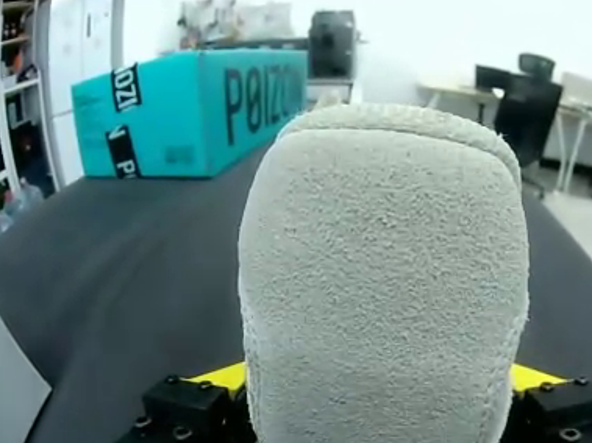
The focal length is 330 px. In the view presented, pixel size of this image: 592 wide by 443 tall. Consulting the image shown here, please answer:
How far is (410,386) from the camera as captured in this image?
57 mm

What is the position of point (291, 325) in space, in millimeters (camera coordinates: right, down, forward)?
(-2, 21, 66)

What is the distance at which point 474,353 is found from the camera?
0.06m

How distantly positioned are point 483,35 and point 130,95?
315.5 centimetres

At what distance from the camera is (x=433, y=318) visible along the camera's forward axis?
0.06 m

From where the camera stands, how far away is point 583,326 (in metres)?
0.14

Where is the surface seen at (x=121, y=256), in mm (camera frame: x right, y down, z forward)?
(-154, 27, 257)

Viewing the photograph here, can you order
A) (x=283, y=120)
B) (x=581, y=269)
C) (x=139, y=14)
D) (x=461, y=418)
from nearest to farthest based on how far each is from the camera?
(x=461, y=418) → (x=581, y=269) → (x=283, y=120) → (x=139, y=14)

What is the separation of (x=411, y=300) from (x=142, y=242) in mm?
270

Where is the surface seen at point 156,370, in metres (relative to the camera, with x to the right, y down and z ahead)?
(-0.078, 0.075, 0.153)

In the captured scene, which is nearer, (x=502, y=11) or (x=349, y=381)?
(x=349, y=381)

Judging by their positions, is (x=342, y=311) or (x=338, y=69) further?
(x=338, y=69)

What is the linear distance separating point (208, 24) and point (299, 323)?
12.110 feet

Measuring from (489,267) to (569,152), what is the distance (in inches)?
137.41

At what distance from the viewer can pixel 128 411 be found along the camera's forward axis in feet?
0.42

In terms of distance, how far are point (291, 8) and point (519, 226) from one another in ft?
10.17

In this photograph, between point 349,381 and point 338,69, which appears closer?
point 349,381

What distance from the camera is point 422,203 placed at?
0.195ft

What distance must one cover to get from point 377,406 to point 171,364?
0.14 m

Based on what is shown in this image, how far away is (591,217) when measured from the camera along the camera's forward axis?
1.74 m

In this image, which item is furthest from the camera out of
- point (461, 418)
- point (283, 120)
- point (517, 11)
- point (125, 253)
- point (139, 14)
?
point (139, 14)

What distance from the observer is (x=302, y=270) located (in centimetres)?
6.6

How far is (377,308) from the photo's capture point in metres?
0.06
